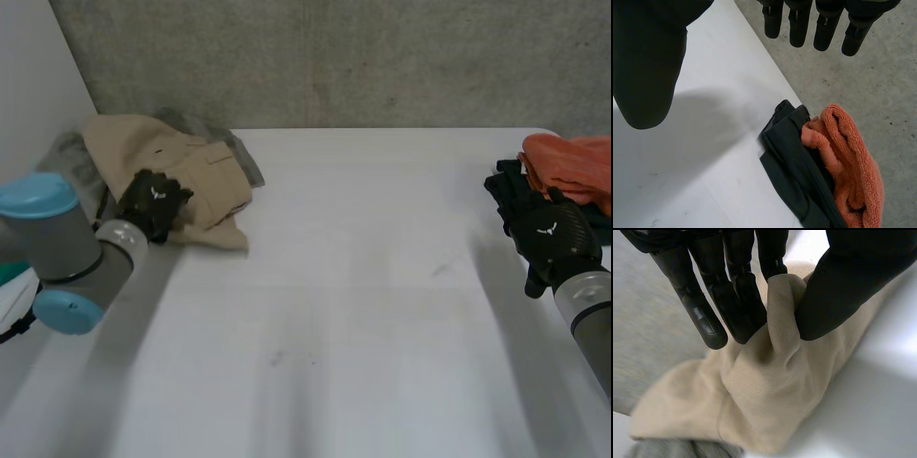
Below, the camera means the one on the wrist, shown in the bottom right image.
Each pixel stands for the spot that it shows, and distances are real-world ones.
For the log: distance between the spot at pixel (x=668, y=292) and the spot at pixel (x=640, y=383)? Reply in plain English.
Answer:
The 3D distance between the spot at pixel (x=668, y=292) and the spot at pixel (x=640, y=383) comes to 256 mm.
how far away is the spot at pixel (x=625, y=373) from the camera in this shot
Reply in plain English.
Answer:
The spot at pixel (x=625, y=373) has a depth from the camera of 478 mm.
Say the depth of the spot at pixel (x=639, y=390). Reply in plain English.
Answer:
The spot at pixel (x=639, y=390) is at a depth of 496 mm.
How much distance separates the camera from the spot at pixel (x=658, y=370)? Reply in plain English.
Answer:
From where the picture was taken, the spot at pixel (x=658, y=370) is about 508 mm away.
